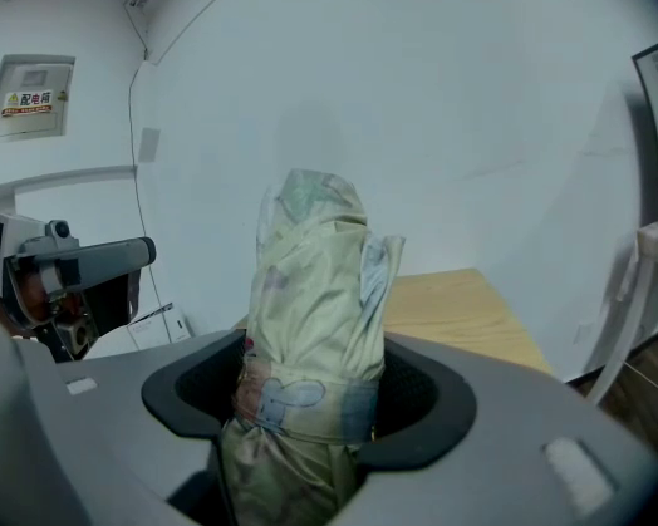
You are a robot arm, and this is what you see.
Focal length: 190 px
i need the depth for the worktop seen at (465, 313)
Answer in mm. Reply in plain English.
The depth is 325 millimetres.

Based on this photo, what's the distance between the surface at (367, 190) and the surface at (453, 271)? Answer in mm. Reply in plain English.
approx 323 millimetres

Which one is closer to the lens, the surface at (260, 83) or the surface at (137, 156), in this image? Reply in plain English.
The surface at (260, 83) is nearer the lens.

If I'm looking through this camera, how far away is the surface at (453, 271)? Answer in mm. Reply in plain English.
Close to 481 millimetres.

Report the depth value at the surface at (367, 190). Answer in mm. Reply in plain English.
Its depth is about 483 millimetres.

